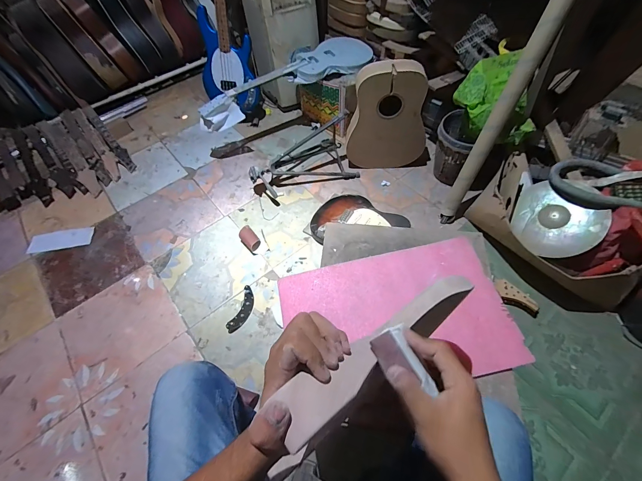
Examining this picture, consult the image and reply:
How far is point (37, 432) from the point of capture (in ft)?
3.153

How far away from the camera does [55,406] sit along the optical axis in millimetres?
994

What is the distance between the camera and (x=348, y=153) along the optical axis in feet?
4.848

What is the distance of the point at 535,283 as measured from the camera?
1167 millimetres

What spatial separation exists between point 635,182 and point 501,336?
2.866 feet

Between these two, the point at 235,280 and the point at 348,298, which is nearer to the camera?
the point at 348,298

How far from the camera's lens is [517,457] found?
41.4 cm

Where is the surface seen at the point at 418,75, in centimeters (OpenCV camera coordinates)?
(38.4, -65.1, 114.3)

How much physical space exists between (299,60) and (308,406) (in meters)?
1.612

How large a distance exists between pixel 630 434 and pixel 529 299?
0.445 meters

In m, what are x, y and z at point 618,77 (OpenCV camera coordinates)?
(1.146, -0.626, 1.115)

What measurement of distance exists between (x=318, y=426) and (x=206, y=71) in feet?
5.970

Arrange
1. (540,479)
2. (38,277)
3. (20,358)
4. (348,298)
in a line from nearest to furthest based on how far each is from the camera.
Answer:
(348,298)
(540,479)
(20,358)
(38,277)

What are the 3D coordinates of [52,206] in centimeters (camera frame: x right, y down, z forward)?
(-135.8, -17.4, 146.5)

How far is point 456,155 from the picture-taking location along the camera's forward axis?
4.238ft

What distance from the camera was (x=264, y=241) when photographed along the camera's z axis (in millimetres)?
1325

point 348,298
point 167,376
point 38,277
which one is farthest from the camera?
point 38,277

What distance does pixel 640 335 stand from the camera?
996mm

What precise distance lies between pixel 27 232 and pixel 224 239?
0.961 metres

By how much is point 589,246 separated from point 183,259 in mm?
1548

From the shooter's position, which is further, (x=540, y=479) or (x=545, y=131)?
(x=545, y=131)

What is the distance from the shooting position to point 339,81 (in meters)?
1.465

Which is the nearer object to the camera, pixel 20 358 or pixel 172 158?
pixel 20 358
